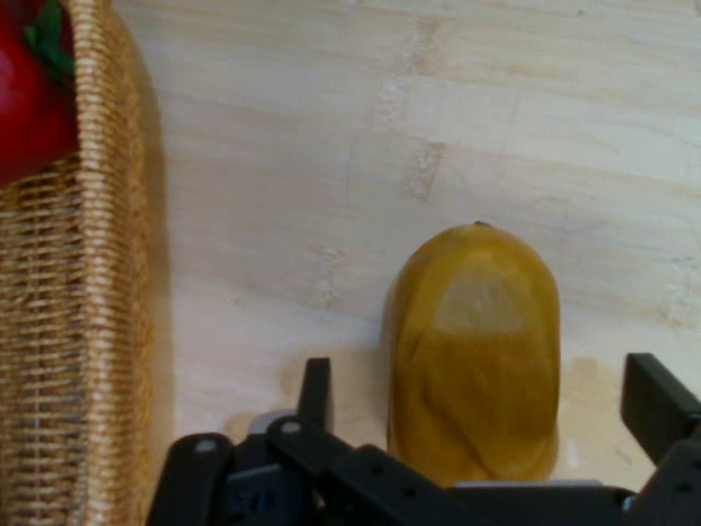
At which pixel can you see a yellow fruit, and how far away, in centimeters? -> x=473, y=355, 18 cm
